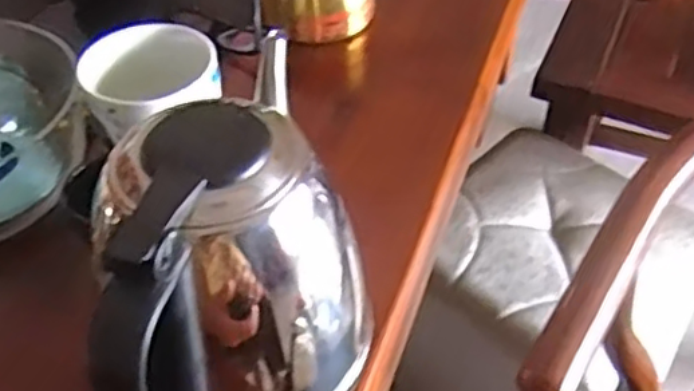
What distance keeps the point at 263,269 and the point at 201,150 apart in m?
0.063

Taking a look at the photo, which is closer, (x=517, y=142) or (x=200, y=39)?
(x=200, y=39)

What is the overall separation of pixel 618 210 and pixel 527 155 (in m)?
0.593

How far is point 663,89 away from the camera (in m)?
1.135

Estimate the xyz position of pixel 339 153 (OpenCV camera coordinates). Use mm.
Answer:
(-5, -29, 545)

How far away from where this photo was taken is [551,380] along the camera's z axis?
43.6 cm

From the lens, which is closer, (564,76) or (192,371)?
(192,371)

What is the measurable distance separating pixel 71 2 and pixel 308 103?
0.387 meters

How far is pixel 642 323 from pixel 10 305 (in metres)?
0.921

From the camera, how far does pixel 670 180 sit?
1.709 ft

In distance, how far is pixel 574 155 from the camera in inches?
43.37

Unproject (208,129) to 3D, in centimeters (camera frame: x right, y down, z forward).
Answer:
(-5.8, -2.8, 33.2)

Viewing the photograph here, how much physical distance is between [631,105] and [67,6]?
76.7 cm

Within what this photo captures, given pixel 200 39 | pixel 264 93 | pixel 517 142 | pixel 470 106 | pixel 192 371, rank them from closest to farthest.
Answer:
1. pixel 192 371
2. pixel 264 93
3. pixel 200 39
4. pixel 470 106
5. pixel 517 142

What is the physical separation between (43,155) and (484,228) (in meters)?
0.610

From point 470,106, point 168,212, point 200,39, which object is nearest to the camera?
point 168,212

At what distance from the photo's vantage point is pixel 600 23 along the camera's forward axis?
113.8 centimetres

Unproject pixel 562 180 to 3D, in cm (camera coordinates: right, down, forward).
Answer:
(28.6, -2.1, 105.9)

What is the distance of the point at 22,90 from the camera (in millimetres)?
507

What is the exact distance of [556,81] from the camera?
1.126 metres

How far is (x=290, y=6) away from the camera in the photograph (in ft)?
2.116

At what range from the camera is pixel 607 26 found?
113.6 cm

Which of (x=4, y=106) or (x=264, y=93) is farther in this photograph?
(x=4, y=106)
